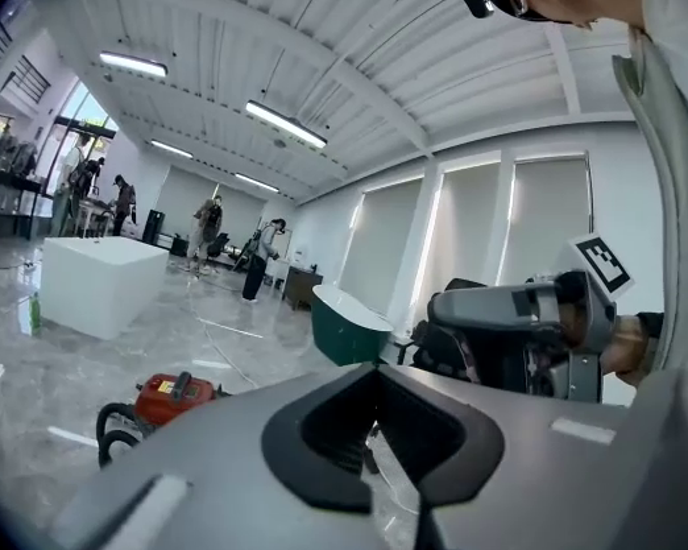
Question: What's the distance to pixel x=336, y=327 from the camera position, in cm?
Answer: 202.6 cm

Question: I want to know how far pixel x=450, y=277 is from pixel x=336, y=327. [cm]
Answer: 133.7 cm

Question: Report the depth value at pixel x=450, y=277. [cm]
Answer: 196.6 cm

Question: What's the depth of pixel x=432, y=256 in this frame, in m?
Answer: 2.187 m

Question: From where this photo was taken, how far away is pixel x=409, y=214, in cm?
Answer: 266.0 cm

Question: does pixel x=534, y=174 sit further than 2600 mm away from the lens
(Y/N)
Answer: N

